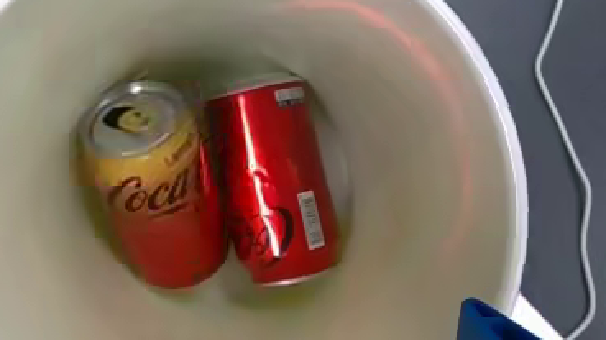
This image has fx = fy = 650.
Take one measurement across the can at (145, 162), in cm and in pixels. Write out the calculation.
Physical span ≈ 11.8 cm
Opposite edges: (127, 83), (175, 289)
Span in the image = √((175 - 127)² + (289 - 83)²) = 212 px
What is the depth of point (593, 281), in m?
1.100
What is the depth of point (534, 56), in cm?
112.2
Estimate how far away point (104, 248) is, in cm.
36.2
